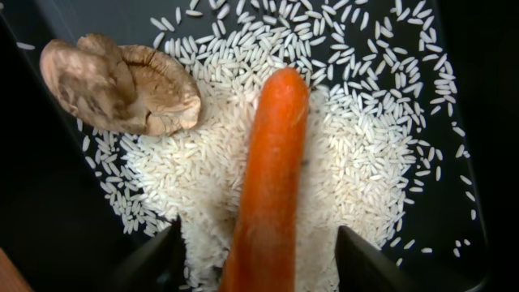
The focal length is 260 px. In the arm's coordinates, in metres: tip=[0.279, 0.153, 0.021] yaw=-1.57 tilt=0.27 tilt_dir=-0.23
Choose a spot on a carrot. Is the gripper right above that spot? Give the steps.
Carrot: at (260, 264)
Spot straight below the gripper: (256, 235)
Gap right in the picture ≈ 0.002 m
Gap up in the picture ≈ -0.011 m
Picture right, in the arm's axes = (cos(yaw), sin(yaw)) = (cos(-1.57), sin(-1.57)) = (0.001, -1.000)
Picture up, in the arm's axes = (-sin(yaw), cos(yaw)) = (1.000, 0.001)
Move = gap right * picture right + gap up * picture up = 0.002 * (0.001, -1.000) + (-0.011) * (1.000, 0.001) = (-0.011, -0.002) m
New position = tip + move = (0.279, 0.153) + (-0.011, -0.002) = (0.268, 0.151) m
Length of the move = sqrt((-0.011)^2 + (-0.002)^2) = 0.011 m
Lined up (within 0.02 m)? 0.011 < 0.02, so yes
